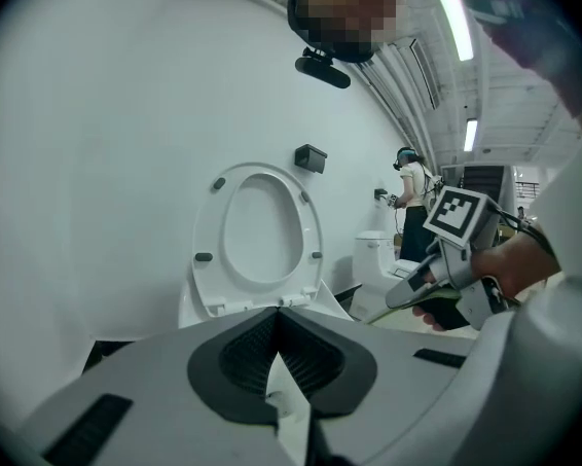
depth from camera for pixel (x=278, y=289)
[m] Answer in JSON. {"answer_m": 0.38}
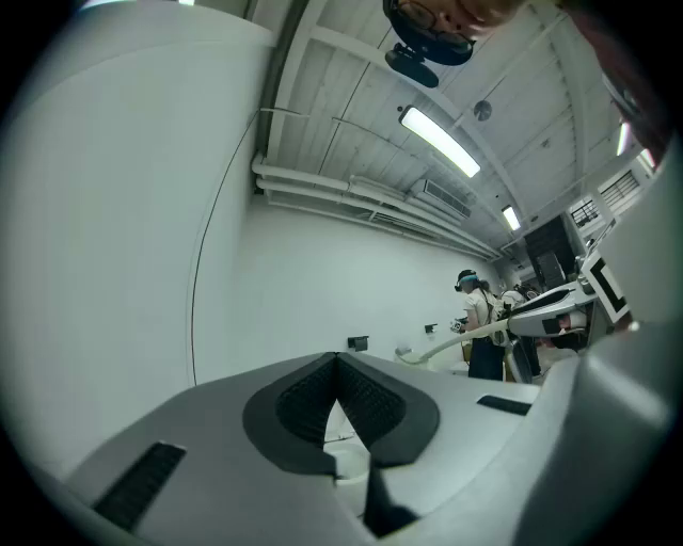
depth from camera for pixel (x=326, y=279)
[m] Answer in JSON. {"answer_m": 1.47}
